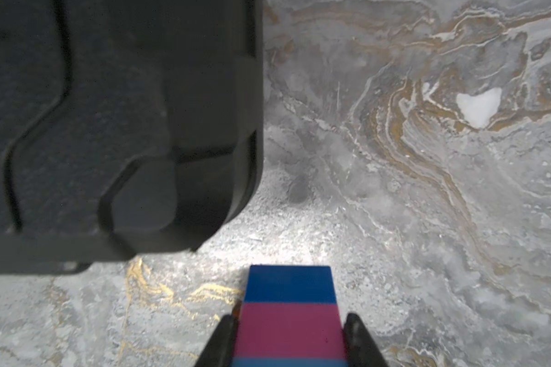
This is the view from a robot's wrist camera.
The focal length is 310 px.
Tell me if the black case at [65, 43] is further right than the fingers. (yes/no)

no

